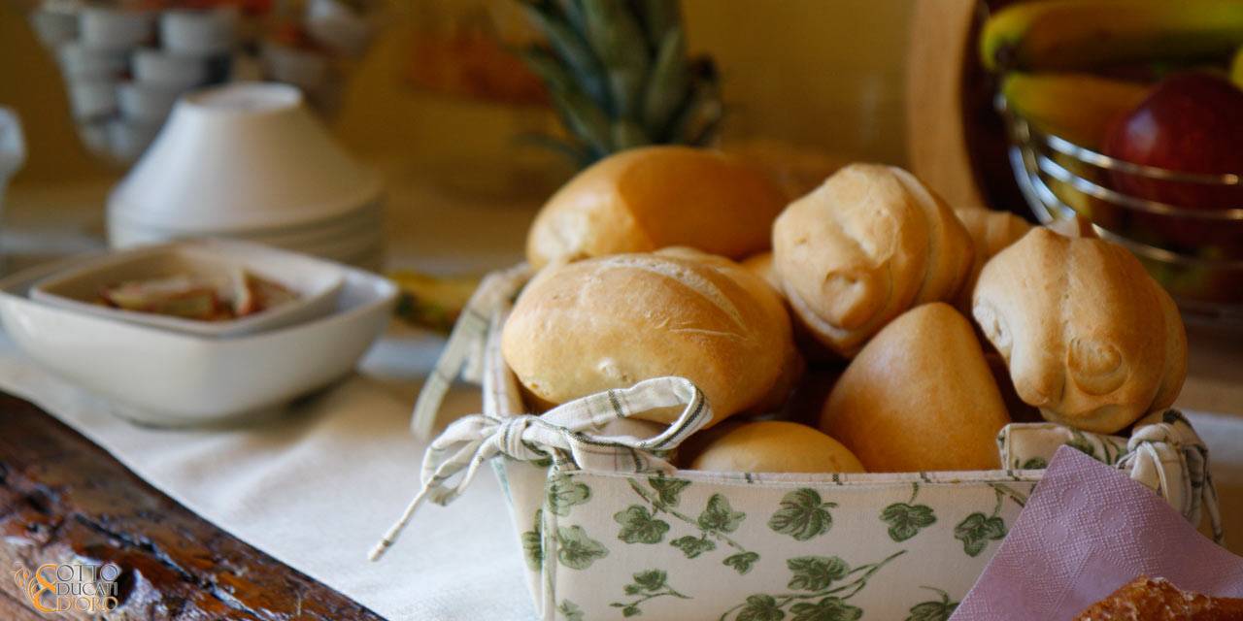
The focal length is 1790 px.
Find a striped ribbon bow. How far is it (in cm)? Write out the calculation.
Position in the image: (558, 441)
Endpoints: (372, 550), (705, 402)
Size in pixels = sqrt((705 - 372)**2 + (550 - 402)**2) = 364 px
Real size ~ 11.3 cm
Depth = focal length * real size / size in pixels = 1790 * 11.3 / 364 = 55.6 cm
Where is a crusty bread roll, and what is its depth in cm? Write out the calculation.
Position in the image: (648, 331)
Endpoints: (506, 326), (789, 333)
Size in pixels = sqrt((789 - 506)**2 + (333 - 326)**2) = 283 px
Real size ~ 9.3 cm
Depth = focal length * real size / size in pixels = 1790 * 9.3 / 283 = 58.8 cm
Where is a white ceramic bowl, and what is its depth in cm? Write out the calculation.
Position in the image: (199, 262)
Endpoints: (38, 282), (343, 282)
Size in pixels = 343 - 38 = 305 px
Real size ~ 13.3 cm
Depth = focal length * real size / size in pixels = 1790 * 13.3 / 305 = 78.1 cm
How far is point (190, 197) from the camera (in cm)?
85.3
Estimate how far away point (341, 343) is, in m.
0.745
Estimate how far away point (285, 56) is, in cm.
99.0
